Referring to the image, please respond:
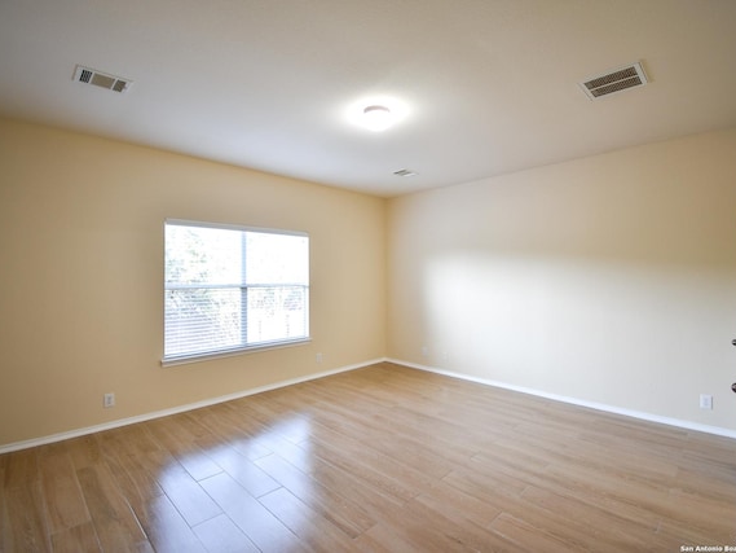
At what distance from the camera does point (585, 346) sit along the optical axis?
400 centimetres

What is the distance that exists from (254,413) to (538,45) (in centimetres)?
397

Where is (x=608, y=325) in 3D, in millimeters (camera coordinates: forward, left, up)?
(3844, -2606, -531)

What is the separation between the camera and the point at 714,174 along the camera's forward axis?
322cm

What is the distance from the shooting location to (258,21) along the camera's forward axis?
191cm

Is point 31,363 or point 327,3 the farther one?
point 31,363

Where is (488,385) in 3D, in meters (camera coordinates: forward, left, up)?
(4.77, -1.60, -1.44)

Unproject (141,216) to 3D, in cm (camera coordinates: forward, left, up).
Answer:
(374, 229, 60)

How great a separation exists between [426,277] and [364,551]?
161 inches

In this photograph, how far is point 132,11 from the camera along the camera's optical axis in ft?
6.08

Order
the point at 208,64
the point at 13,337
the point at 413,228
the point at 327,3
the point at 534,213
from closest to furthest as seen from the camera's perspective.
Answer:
the point at 327,3
the point at 208,64
the point at 13,337
the point at 534,213
the point at 413,228

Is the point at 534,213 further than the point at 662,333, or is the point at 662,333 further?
the point at 534,213

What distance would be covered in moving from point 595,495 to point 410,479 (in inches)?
48.1

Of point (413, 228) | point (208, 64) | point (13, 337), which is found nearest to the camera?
point (208, 64)

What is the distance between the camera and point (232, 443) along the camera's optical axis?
10.5 ft

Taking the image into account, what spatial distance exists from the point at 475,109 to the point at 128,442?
4.06 m

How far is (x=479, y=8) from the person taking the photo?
1.78 m

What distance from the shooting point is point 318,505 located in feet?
7.57

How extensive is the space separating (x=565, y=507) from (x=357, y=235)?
4363mm

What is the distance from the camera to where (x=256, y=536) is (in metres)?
2.04

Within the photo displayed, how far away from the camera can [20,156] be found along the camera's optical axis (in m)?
3.14

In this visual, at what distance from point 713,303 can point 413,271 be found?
356 centimetres

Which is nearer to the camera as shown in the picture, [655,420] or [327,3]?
[327,3]
